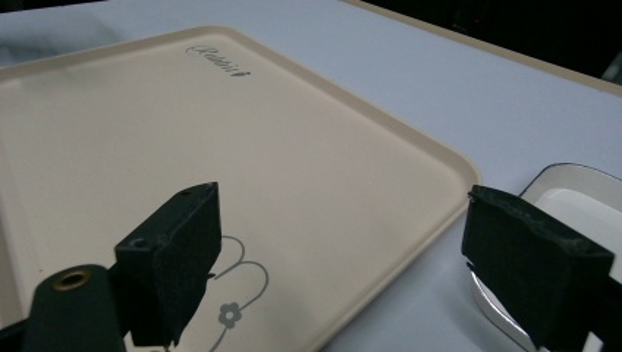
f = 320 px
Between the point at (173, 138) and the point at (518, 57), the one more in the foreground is the point at (173, 138).
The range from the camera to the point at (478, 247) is 8.9 centimetres.
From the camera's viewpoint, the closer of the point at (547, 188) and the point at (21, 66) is the point at (547, 188).
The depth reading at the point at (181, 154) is 24.0 centimetres.
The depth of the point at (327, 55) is 38.3 centimetres.
